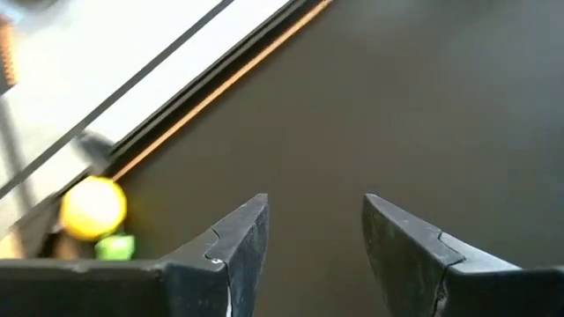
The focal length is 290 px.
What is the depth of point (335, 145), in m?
0.296
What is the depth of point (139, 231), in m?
0.314
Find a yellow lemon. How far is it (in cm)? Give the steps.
Position in the image: (92, 205)
Endpoints: (72, 188), (114, 230)
Apparent span = √((114 - 72)² + (230 - 188)²) = 59 px
Real span ≈ 6.1 cm
Depth = focal length × real span / apparent span = 290 × 6.1 / 59 = 30.0 cm
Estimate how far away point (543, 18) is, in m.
0.290
